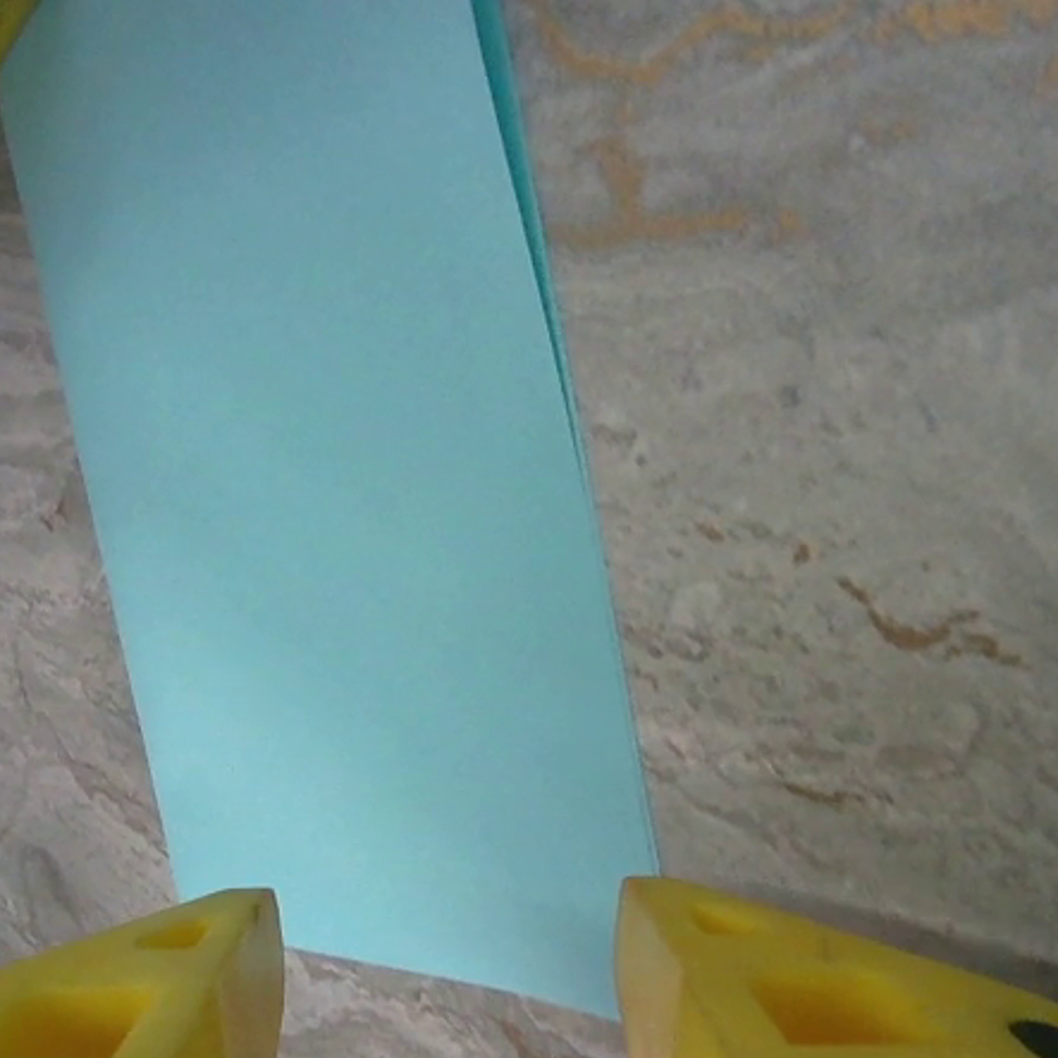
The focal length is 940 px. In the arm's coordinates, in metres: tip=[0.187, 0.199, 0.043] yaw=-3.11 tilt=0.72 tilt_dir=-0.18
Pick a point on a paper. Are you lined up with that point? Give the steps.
Paper: at (297, 297)
Spot straight below the gripper: (609, 800)
Error right in the picture: about -0.048 m
Error up in the picture: about 0.061 m
Picture right, in the arm's axes = (cos(yaw), sin(yaw)) = (cos(-3.11), sin(-3.11)) = (-1.000, -0.032)
Picture up, in the arm's axes = (-sin(yaw), cos(yaw)) = (0.032, -1.000)
Move = error right * picture right + error up * picture up = -0.048 * (-1.000, -0.032) + 0.061 * (0.032, -1.000) = (0.050, -0.059) m
New position = tip + move = (0.187, 0.199) + (0.050, -0.059) = (0.237, 0.140) m
Length of the move = sqrt(0.050^2 + (-0.059)^2) = 0.077 m
Lined up (within 0.02 m)? 0.077 >= 0.02, so no
